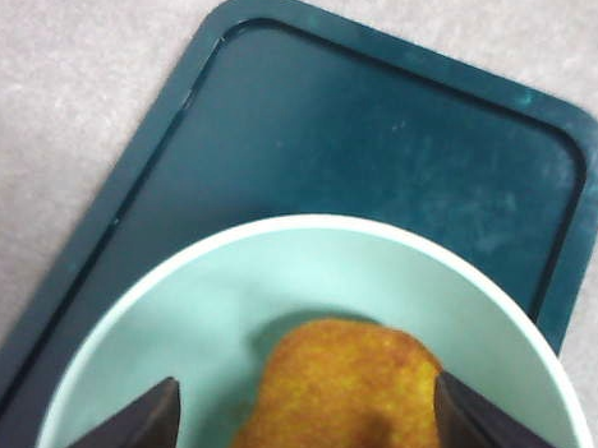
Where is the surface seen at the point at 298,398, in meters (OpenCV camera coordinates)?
(0.000, 0.045, 0.147)

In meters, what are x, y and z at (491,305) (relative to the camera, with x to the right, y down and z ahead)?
(0.047, 0.020, 0.140)

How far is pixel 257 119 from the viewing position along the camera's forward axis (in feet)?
0.735

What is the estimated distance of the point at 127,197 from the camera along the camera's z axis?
213 mm

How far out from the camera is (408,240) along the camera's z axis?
0.146m

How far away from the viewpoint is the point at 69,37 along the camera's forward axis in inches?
9.58

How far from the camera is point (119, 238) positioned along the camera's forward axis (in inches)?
8.19

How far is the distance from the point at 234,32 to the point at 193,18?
0.020 metres

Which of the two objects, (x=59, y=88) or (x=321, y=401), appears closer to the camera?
(x=321, y=401)

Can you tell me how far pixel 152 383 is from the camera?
16.1 centimetres

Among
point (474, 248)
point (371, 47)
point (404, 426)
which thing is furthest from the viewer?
point (371, 47)

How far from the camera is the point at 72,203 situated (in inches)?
8.50

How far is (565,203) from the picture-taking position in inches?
8.10

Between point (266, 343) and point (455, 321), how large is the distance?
62 mm

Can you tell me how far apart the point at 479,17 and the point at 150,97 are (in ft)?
0.448

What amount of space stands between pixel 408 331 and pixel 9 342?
131 mm

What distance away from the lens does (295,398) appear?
0.147 m

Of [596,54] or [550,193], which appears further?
[596,54]

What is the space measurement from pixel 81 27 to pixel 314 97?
0.335 feet

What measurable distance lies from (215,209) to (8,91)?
0.099 m

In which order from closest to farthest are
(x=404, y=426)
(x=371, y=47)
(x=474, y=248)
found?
1. (x=404, y=426)
2. (x=474, y=248)
3. (x=371, y=47)

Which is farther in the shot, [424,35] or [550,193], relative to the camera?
[424,35]

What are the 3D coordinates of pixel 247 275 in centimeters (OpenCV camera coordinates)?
(-1.4, 1.4, 16.0)
